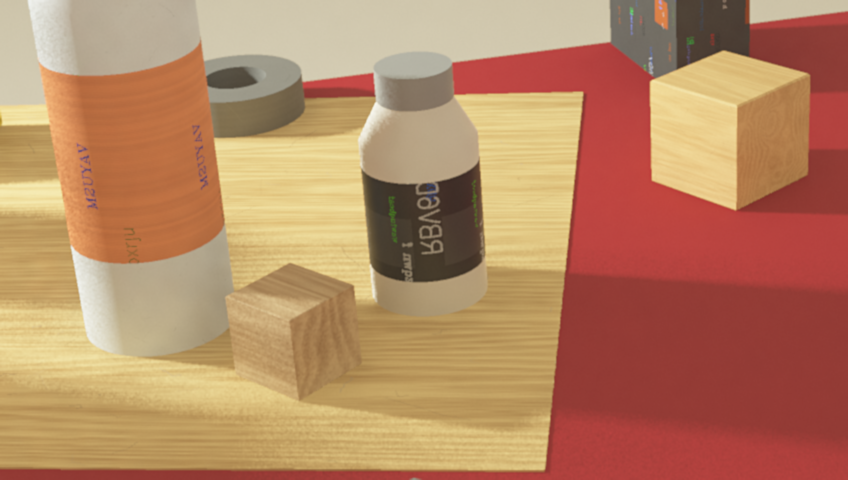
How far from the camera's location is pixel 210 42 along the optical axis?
12.043 ft

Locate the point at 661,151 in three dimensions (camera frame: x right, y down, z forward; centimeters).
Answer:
(10.5, -3.9, 78.1)

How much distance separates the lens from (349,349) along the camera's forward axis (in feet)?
2.14

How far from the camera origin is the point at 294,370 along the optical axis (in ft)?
2.08

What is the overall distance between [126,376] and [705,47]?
0.36 m

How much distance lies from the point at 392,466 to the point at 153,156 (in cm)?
14.7

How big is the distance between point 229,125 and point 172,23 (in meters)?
0.24

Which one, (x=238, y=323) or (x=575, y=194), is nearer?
(x=238, y=323)

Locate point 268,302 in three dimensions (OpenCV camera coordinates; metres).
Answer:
(-0.056, 0.023, 0.639)

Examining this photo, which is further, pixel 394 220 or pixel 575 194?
pixel 575 194

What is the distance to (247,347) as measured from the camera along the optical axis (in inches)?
25.52

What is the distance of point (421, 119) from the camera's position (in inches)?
26.10

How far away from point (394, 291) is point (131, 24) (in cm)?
15.0

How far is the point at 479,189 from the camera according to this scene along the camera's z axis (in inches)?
27.01

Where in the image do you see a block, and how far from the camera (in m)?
(294, 330), 0.628 m

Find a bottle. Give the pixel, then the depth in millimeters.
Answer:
(422, 190), 668 millimeters

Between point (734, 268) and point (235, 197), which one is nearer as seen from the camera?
point (734, 268)

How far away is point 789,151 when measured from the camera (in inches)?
30.37

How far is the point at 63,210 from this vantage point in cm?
80.8
